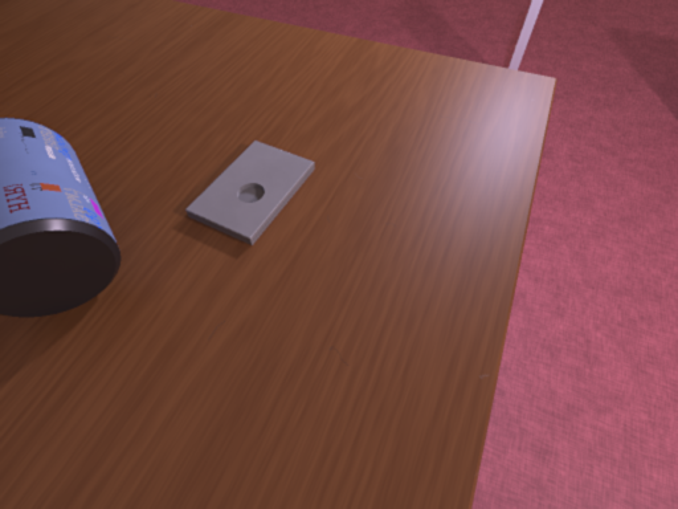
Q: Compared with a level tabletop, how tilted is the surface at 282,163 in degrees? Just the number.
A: 0
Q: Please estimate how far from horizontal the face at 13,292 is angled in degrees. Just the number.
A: 90
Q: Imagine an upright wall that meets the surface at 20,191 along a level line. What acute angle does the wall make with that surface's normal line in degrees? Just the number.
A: 18
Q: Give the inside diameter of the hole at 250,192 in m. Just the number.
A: 0.02
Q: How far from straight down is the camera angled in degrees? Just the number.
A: 36
